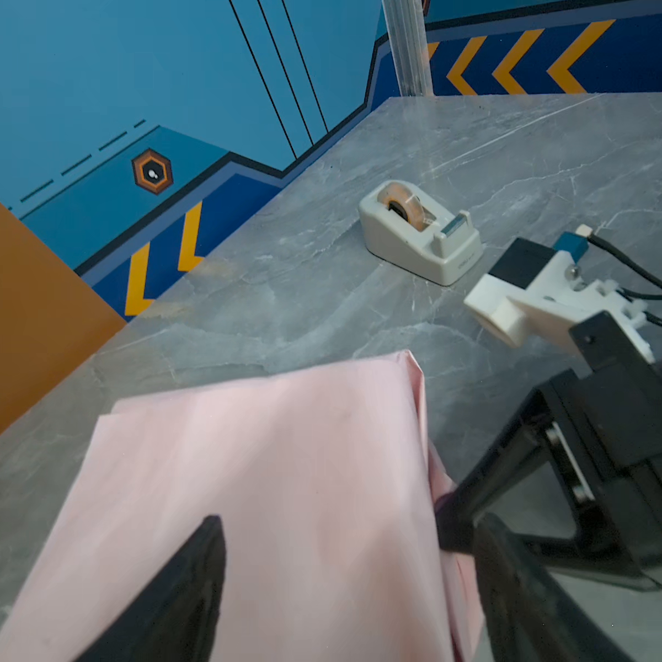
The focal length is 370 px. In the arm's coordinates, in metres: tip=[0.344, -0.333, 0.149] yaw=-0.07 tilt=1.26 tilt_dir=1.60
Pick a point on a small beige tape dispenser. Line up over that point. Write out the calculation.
Small beige tape dispenser: pixel (425, 238)
Spot straight below the gripper: (431, 629)
Gap right in the picture ~ 0.042 m
Gap up in the picture ~ 0.251 m
Picture right, in the arm's axes = (cos(yaw), sin(yaw)) = (cos(-0.07), sin(-0.07)) = (0.998, -0.070)
Picture up, in the arm's axes = (-sin(yaw), cos(yaw)) = (0.070, 0.998)
Move = gap right * picture right + gap up * picture up = 0.042 * (0.998, -0.070) + 0.251 * (0.070, 0.998) = (0.059, 0.248) m
Target = tip + move = (0.344, -0.333) + (0.059, 0.248) = (0.403, -0.085) m
Distance to move = sqrt(0.059**2 + 0.248**2) = 0.255 m
Lined up to begin with (within 0.02 m)? 0.255 >= 0.02, so no
